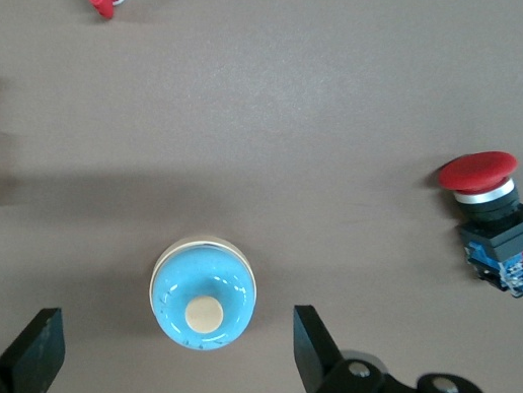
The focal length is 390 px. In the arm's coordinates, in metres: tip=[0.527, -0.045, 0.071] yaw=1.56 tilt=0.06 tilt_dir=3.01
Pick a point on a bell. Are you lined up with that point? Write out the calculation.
Bell: pixel (204, 293)
Where the gripper would land: (182, 277)
Gap right in the image ~ 0.012 m
Gap up in the image ~ -0.008 m
Image right, in the arm's axes = (cos(yaw), sin(yaw)) = (cos(1.56), sin(1.56)) = (0.011, 1.000)
Image up, in the arm's axes = (-sin(yaw), cos(yaw)) = (-1.000, 0.011)
Move = gap right * image right + gap up * image up = 0.012 * (0.011, 1.000) + (-0.008) * (-1.000, 0.011) = (0.008, 0.012) m
Target = tip + move = (0.527, -0.045) + (0.008, 0.012) = (0.535, -0.033) m
Length of the move = sqrt(0.008**2 + 0.012**2) = 0.014 m
Lined up (within 0.02 m)? 0.014 < 0.02, so yes
